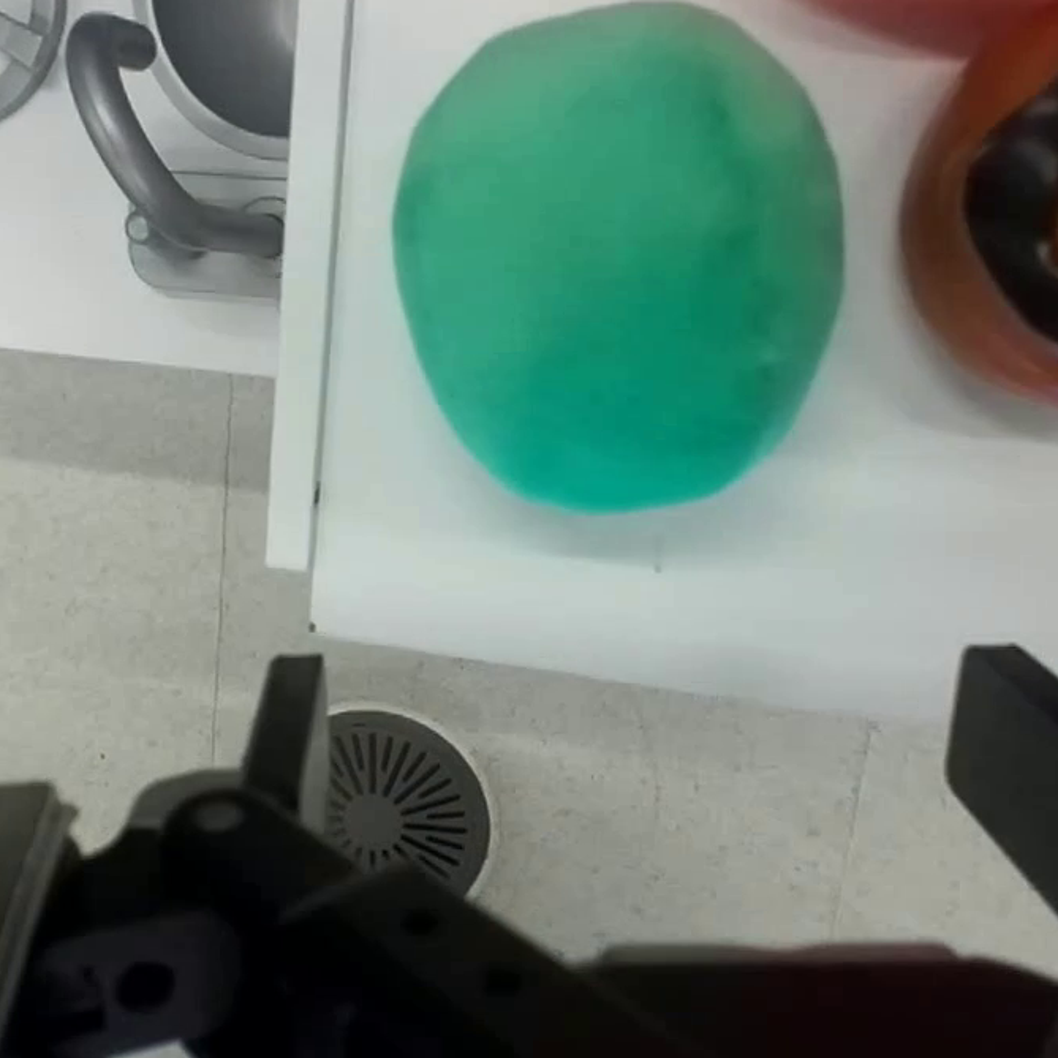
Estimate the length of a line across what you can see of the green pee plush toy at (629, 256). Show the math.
Physical size ≈ 5.9 cm
Endpoints: (401, 289), (842, 226)
Size in pixels = √((842 − 401)² + (289 − 226)²) = 445 px
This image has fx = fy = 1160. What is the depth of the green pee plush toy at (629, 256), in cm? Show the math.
Distance = focal length × physical size ÷ size in pixels = 1160 × 5.9 ÷ 445 = 15.4 cm
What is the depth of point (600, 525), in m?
0.205
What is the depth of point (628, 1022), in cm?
7.7
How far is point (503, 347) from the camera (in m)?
0.151
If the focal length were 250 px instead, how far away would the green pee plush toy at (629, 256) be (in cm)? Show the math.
Distance = focal length × physical size ÷ size in pixels = 250 × 5.9 ÷ 445 = 3.3 cm
